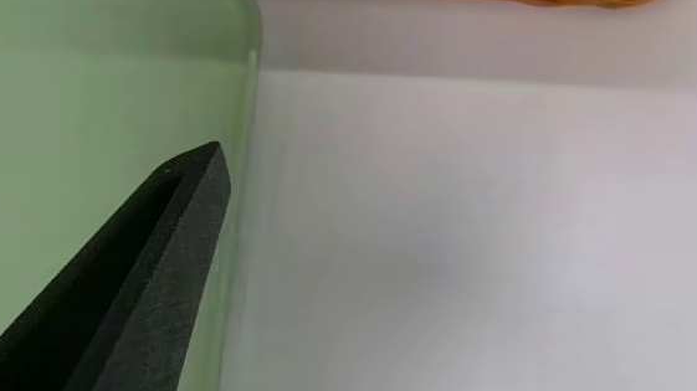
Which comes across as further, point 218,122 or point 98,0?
point 98,0

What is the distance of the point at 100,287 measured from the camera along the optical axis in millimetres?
94

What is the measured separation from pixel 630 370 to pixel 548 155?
97 mm

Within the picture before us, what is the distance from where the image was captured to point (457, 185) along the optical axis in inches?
13.61

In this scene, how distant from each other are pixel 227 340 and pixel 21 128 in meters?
0.13

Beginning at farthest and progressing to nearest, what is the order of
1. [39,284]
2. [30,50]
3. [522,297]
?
[30,50] > [39,284] > [522,297]

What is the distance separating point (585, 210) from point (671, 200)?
0.04 m

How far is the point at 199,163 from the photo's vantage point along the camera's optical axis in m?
0.12

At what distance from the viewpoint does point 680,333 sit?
1.034ft

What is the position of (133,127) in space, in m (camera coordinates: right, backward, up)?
(-0.092, -0.371, 0.030)

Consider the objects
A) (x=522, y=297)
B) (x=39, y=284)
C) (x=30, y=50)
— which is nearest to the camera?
(x=522, y=297)

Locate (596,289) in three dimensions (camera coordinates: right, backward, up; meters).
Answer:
(0.104, -0.325, -0.039)

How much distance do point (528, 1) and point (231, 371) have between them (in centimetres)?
20.9

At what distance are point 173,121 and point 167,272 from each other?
0.28 meters

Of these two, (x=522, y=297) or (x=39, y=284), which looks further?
(x=39, y=284)

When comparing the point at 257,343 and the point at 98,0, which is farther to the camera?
the point at 98,0

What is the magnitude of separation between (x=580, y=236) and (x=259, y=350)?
14.2cm

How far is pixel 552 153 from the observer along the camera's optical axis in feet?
1.13

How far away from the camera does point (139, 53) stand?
380 millimetres

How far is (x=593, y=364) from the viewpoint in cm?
31.7

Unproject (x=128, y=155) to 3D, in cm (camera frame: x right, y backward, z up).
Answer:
(-9.3, -36.7, 1.7)

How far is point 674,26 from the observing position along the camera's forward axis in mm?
354

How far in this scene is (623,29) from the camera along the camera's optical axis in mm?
357
